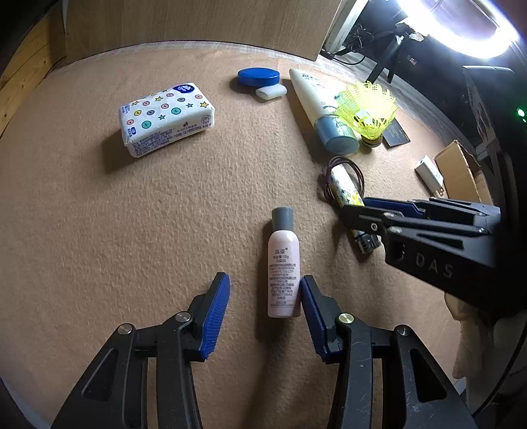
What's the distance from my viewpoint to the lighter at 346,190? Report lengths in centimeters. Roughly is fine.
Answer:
I'd estimate 15 centimeters.
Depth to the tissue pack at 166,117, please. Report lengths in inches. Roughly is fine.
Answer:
The camera is 5 inches from the tissue pack at 166,117.
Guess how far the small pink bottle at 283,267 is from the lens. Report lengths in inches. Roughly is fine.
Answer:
About 5 inches from the camera.
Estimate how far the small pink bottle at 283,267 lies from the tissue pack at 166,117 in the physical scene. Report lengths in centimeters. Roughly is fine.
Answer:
I get 13 centimeters.
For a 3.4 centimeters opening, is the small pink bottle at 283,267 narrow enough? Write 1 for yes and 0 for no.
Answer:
1
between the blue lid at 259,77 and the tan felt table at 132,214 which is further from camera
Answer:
It would be the blue lid.
